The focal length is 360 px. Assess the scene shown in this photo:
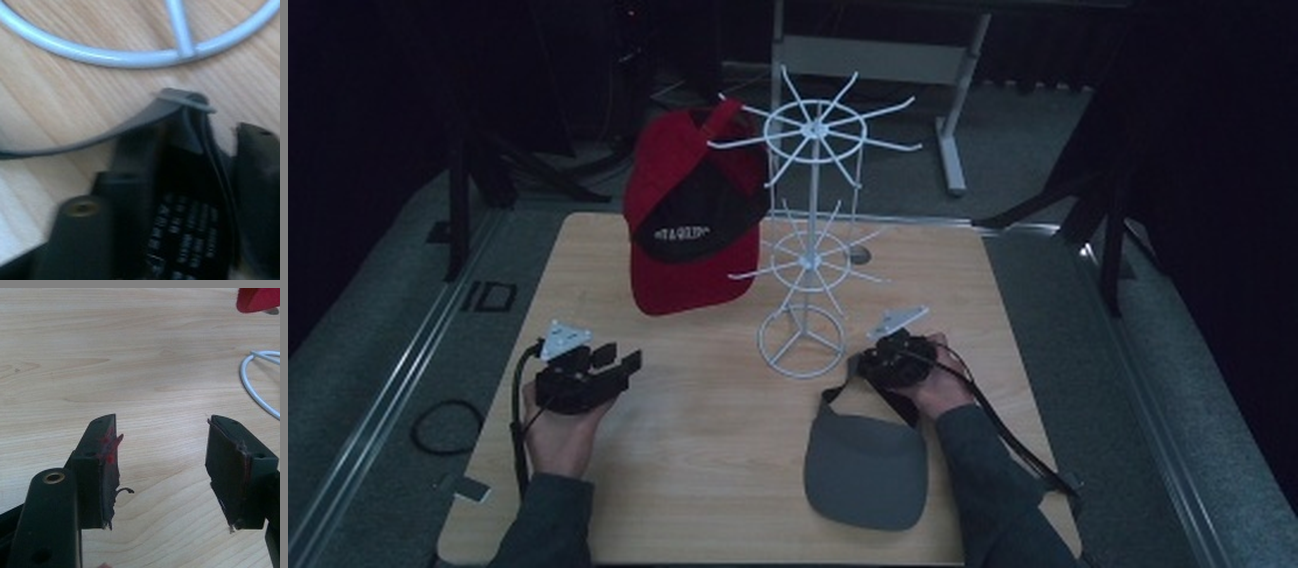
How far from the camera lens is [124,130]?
0.092m

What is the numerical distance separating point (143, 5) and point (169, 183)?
7.5 centimetres

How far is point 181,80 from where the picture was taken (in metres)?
0.123

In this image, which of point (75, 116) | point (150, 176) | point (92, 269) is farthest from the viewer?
point (75, 116)

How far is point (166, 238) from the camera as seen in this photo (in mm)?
85

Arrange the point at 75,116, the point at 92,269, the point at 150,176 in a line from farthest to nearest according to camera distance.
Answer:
the point at 75,116, the point at 150,176, the point at 92,269

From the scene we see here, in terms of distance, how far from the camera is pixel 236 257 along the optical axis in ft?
0.290

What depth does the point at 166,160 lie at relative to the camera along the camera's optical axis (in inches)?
3.67

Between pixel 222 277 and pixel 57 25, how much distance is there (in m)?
0.100

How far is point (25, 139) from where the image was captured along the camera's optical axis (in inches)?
4.56

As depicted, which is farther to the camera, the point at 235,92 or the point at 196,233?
the point at 235,92

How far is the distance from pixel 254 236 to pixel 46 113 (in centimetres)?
7.6

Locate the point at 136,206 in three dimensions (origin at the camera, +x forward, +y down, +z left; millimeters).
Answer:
(72, 13, 1)

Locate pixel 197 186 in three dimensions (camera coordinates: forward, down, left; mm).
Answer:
(90, 12, -15)

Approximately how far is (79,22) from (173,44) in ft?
0.116

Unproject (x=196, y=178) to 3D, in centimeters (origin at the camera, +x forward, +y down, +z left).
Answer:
(9.1, 1.0, -1.5)

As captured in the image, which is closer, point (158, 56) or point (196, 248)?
point (196, 248)

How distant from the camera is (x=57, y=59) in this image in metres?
0.124

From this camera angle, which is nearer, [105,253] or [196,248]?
[105,253]

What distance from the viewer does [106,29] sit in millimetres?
129

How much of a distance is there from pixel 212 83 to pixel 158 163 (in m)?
0.048

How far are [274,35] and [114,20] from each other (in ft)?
0.196

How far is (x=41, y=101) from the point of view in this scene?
0.393ft
